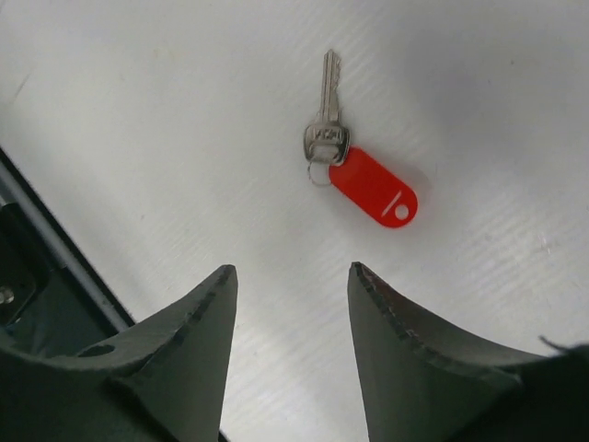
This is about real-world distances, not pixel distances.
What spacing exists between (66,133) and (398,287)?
0.228 m

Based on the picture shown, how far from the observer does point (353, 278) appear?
138 mm

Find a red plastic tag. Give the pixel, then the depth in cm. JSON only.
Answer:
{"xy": [374, 187], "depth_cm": 19.0}

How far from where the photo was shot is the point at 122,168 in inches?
9.75

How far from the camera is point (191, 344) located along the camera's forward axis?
84 mm

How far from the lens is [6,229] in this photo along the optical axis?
0.299 meters

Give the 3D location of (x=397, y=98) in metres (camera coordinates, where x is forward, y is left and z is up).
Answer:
(0.183, -0.047, 0.057)

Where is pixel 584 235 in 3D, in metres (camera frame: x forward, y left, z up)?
(0.168, -0.124, -0.006)

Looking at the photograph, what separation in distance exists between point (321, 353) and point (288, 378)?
1.16 inches

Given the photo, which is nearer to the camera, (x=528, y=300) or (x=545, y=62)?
(x=545, y=62)

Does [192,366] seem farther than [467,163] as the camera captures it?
No

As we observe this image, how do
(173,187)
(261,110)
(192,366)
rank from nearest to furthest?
(192,366), (261,110), (173,187)

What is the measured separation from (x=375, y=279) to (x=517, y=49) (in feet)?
0.388

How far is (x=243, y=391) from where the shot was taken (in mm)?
251

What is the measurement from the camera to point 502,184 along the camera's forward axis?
0.175 meters

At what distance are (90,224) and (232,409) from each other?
0.155 m

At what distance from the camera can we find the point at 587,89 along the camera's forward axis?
0.517 ft

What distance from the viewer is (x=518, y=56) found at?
164 millimetres
